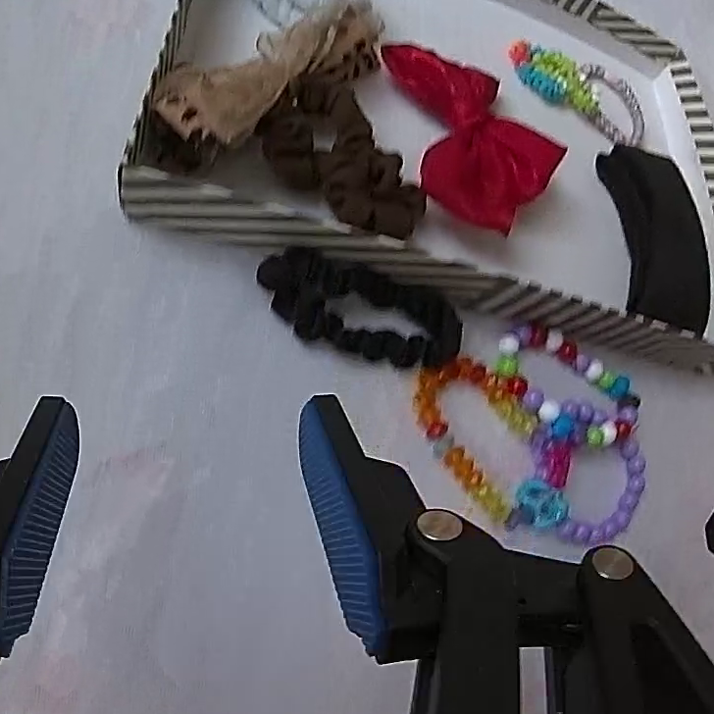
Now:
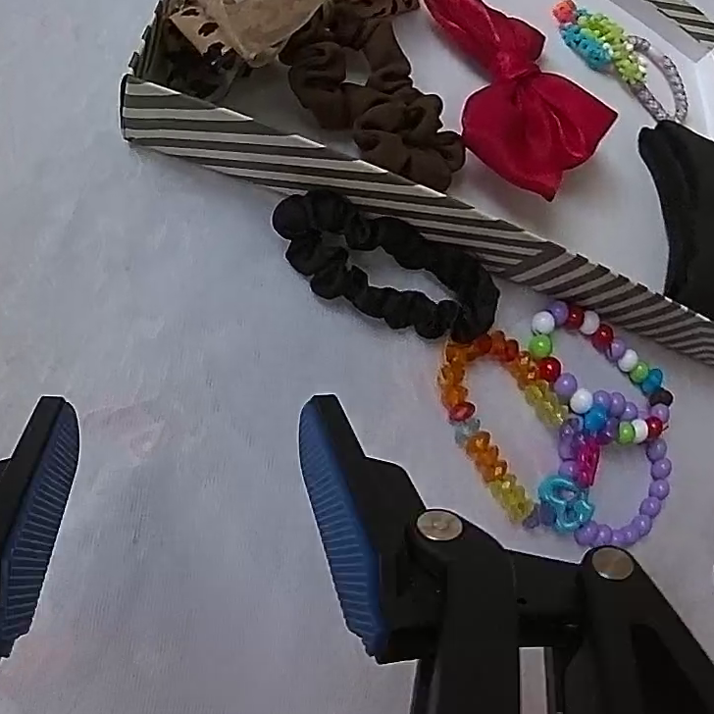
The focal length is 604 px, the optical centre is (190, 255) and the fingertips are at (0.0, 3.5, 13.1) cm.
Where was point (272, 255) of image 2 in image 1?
[260, 307]
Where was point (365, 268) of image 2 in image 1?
[341, 312]
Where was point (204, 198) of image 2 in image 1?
[197, 264]
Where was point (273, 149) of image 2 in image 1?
[252, 218]
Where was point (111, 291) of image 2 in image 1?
[119, 352]
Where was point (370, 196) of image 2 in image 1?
[340, 250]
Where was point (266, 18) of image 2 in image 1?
[239, 100]
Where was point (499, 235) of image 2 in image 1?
[458, 273]
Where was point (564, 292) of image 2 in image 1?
[526, 316]
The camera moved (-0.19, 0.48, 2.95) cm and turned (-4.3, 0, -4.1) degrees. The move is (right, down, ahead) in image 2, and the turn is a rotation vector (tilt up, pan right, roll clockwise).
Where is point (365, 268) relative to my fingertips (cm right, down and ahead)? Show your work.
Match in image 1: (341, 312)
Lens distortion: small
Without the rotation = (341, 312) rotated by (4.3, 0, 4.1) degrees = (337, 277)
Parallax in x = 337 - 365 = -28 px
Pixels from centre = 337 - 190 = 147 px
Depth = (focal length * move right - pixels from centre * move ahead) / parallax = (604 * (-0.19) - 147 * 2.95) / (-28) = (-114.76 - 433.65) / (-28) = -548.41 / (-28) = 19.6 cm
Right of the camera = (x - centre x) * depth / focal length = (365 - 190) * 19.6 / 604 = 5.7 cm
Down from the camera = (y - centre y) * depth / focal length = (268 - 255) * 19.6 / 604 = 0.4 cm
Offset = (right, down, depth) - fingertips = (5.7, 0.4, 19.6) - (0.0, 3.5, 13.1) = (5.7, -3.1, 6.5) cm
Between the fingers? no
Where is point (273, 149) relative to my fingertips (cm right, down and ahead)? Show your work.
Match in image 1: (252, 218)
Lens distortion: small
Without the rotation = (252, 218) rotated by (4.3, 0, 4.1) degrees = (257, 177)
Parallax in y = 177 - 149 = 28 px
Pixels from centre = 177 - 255 = -78 px
Depth = (focal length * move down - pixels from centre * move ahead) / parallax = (604 * 0.48 - (-78) * 2.95) / 28 = (289.92 - (-230.1)) / 28 = 520.02 / 28 = 18.6 cm
Right of the camera = (x - centre x) * depth / focal length = (273 - 190) * 18.6 / 604 = 2.6 cm
Down from the camera = (y - centre y) * depth / focal length = (149 - 255) * 18.6 / 604 = -3.3 cm
Offset = (right, down, depth) - fingertips = (2.6, -3.3, 18.6) - (0.0, 3.5, 13.1) = (2.6, -6.8, 5.5) cm
Between the fingers? no
